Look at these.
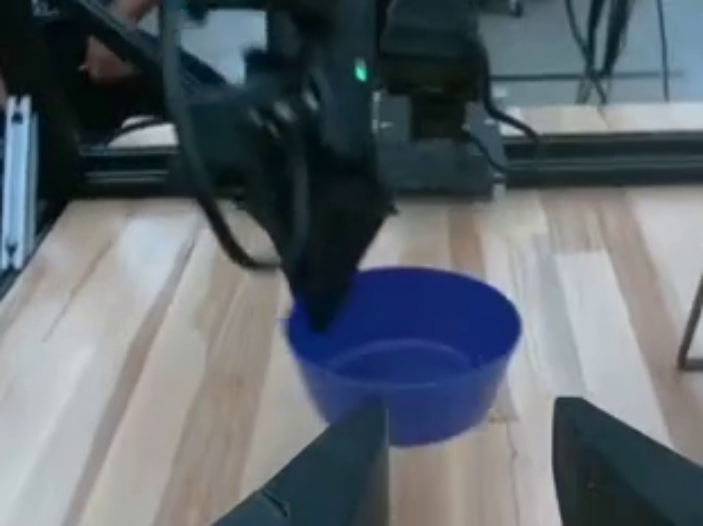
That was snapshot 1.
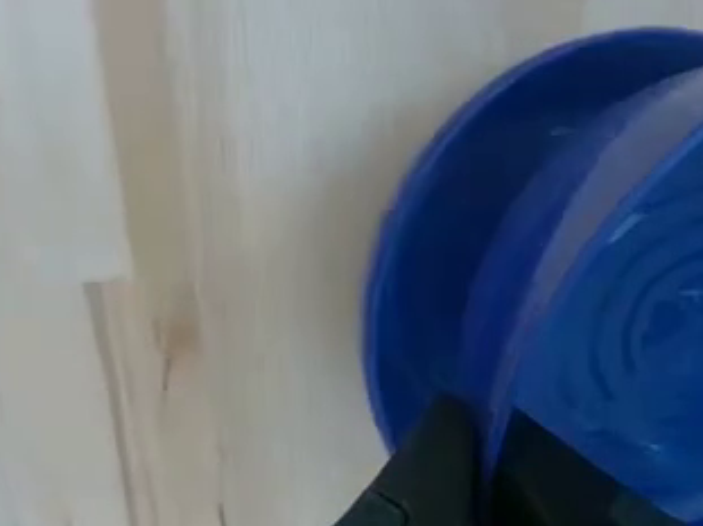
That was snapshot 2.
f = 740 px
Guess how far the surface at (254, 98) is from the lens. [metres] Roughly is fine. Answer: Approx. 0.18 m
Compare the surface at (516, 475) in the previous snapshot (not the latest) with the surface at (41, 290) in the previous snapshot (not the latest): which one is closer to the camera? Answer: The surface at (516, 475) in the previous snapshot (not the latest)
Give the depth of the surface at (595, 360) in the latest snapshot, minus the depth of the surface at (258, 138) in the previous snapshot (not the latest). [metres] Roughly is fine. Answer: -0.21 m
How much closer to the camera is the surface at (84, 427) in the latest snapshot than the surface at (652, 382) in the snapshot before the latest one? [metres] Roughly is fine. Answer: 0.15 m
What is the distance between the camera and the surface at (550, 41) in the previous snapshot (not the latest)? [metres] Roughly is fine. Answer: Approx. 2.93 m
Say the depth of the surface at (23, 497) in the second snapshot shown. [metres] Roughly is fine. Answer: Approx. 0.32 m
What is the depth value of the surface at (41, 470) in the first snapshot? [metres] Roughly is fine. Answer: Approx. 0.46 m
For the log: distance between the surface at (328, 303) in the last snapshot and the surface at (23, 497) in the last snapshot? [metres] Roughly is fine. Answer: Approx. 0.21 m
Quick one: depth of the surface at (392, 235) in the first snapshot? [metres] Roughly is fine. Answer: Approx. 0.64 m
